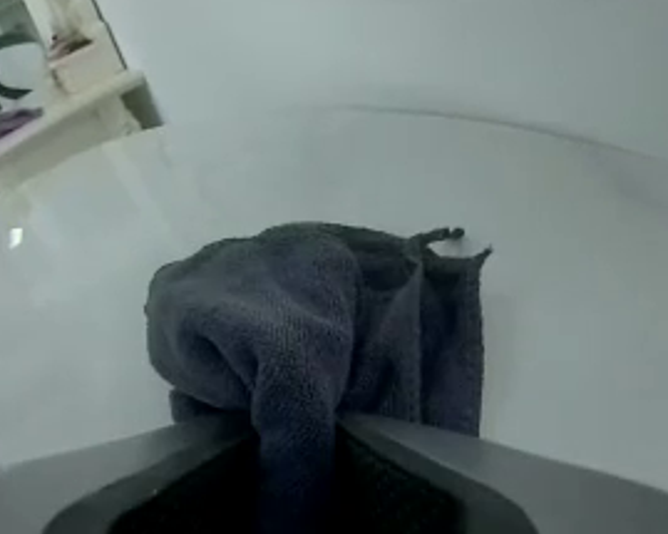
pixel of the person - no person in this image
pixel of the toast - no toast visible
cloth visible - yes
